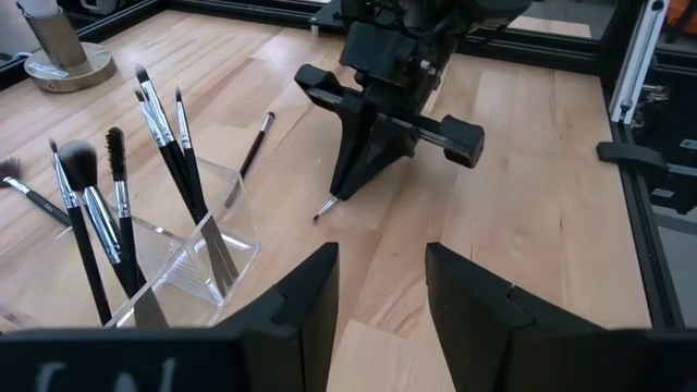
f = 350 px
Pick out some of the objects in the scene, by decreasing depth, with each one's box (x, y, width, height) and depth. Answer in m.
- beige cylindrical stand: [24, 10, 93, 83]; 0.445 m
- clear acrylic organizer: [0, 159, 260, 173]; 0.260 m
- black mascara wand: [106, 127, 39, 170]; 0.191 m

